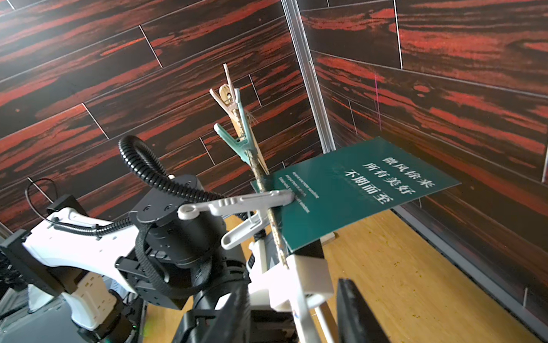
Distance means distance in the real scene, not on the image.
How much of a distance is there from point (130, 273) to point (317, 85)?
2.532ft

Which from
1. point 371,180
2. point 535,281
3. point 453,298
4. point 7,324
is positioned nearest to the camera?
point 371,180

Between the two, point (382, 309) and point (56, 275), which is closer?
point (56, 275)

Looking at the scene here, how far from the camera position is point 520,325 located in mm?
434

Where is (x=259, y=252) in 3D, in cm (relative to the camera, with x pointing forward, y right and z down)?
(21.7, -1.1, 6.0)

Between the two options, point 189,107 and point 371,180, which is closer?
point 371,180

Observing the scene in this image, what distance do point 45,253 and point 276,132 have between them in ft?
2.34

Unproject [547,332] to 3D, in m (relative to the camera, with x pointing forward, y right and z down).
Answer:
(0.423, 0.450, 0.245)

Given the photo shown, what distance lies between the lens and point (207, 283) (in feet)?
0.82

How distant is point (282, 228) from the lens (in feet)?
0.59

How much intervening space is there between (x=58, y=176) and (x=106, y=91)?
0.28 m

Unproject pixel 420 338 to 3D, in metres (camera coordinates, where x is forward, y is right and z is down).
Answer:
(0.477, 0.265, 0.277)

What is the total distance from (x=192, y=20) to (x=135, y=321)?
789mm

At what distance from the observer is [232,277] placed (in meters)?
0.25

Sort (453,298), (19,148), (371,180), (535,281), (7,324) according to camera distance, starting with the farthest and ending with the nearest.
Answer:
(7,324), (19,148), (453,298), (535,281), (371,180)

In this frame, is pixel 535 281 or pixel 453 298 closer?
pixel 535 281

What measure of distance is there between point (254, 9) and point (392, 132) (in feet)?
1.78

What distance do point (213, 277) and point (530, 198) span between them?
0.42 m

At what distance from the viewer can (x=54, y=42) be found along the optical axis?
0.67 m

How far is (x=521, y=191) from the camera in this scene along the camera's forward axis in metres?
0.35

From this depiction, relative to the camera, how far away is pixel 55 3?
2.089 ft

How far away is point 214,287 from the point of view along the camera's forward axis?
248 millimetres

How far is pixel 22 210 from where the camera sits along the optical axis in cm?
82.3
